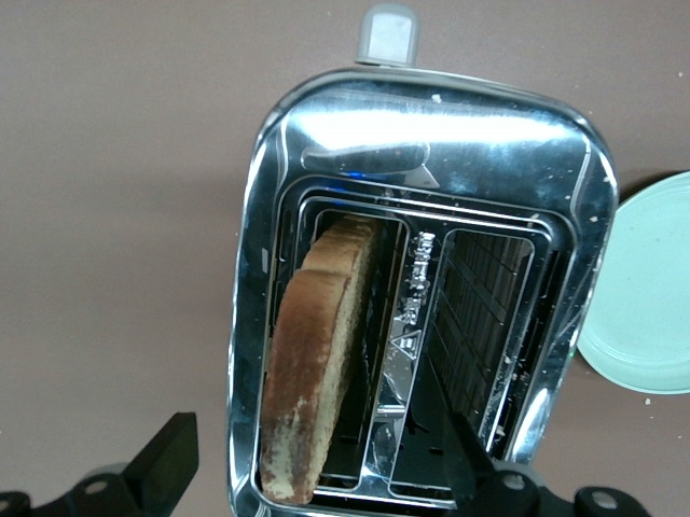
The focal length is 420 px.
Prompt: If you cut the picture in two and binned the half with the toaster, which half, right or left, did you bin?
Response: right

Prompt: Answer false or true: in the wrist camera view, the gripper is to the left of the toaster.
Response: true

